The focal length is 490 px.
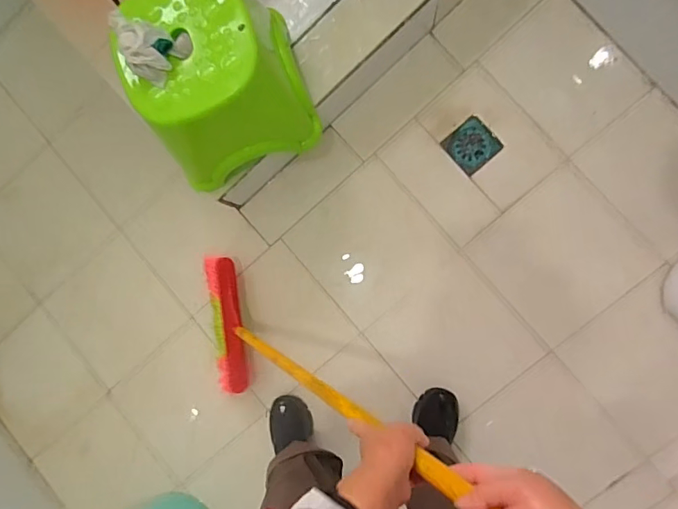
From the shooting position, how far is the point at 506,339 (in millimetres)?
1155

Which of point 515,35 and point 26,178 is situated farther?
point 26,178

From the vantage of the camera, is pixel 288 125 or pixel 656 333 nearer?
pixel 288 125

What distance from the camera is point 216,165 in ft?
3.132

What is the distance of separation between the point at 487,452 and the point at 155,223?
96.1 cm

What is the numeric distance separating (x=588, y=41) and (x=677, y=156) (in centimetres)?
31.3

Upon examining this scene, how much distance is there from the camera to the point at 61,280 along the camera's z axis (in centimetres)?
127.8

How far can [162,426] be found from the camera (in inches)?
48.08

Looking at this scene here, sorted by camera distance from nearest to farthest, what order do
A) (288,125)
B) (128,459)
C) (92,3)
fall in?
(288,125)
(92,3)
(128,459)

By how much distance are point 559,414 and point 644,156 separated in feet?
1.976

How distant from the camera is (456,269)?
1.167 meters

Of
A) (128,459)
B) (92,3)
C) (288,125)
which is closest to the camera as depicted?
(288,125)

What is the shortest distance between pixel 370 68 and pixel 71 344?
3.435 feet

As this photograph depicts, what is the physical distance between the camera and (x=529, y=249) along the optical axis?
115.4cm

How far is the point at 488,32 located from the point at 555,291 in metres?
0.608

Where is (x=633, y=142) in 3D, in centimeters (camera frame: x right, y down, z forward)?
(64.2, -24.2, 113.1)

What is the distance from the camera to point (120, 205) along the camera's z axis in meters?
1.195

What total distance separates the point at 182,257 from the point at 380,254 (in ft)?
1.637

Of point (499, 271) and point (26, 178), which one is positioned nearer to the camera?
point (499, 271)

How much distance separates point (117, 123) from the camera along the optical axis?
114.2 centimetres

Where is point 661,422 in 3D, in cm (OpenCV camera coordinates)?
(70.7, 37.3, 110.9)

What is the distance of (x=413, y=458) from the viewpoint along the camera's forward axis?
472 millimetres

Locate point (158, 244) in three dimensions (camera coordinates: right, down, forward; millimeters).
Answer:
(-461, -23, 1211)
